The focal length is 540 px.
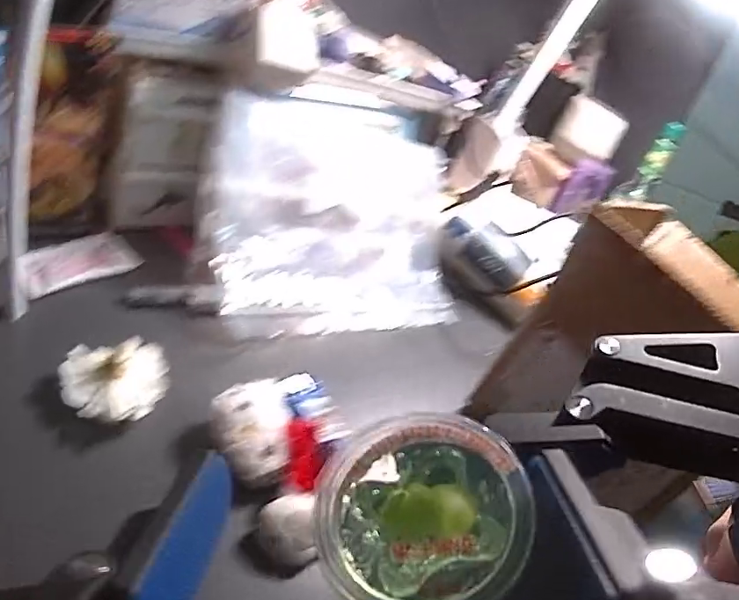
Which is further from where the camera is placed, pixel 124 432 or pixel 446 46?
pixel 446 46

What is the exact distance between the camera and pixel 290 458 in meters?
0.27

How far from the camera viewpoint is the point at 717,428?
0.12 meters

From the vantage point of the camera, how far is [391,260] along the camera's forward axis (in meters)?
0.46

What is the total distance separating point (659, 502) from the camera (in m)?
0.28

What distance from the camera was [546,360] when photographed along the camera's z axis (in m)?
0.33

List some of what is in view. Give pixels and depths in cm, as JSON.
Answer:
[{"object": "cardboard box", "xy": [636, 285], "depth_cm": 27.0}, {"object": "white plush toy", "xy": [249, 435], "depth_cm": 26.6}, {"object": "black desk", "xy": [29, 479], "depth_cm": 22.0}, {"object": "white flower", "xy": [114, 379], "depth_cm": 26.3}, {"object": "plastic bag", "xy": [319, 232], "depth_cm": 41.1}, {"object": "small round plush", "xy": [284, 531], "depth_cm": 24.1}]

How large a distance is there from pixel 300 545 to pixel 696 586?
209mm

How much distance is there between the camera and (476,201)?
1.724ft

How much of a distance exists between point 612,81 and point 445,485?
812 millimetres

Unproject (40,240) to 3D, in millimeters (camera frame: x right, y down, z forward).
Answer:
(-247, -46, 351)

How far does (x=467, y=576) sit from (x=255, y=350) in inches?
10.95

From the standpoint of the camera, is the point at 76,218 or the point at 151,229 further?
the point at 151,229

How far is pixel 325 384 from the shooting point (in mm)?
359

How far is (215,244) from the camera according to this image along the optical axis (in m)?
0.35

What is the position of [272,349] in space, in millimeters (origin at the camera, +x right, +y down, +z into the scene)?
(-67, 34, 366)

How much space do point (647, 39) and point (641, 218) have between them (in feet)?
1.65

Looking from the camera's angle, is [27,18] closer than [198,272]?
Yes
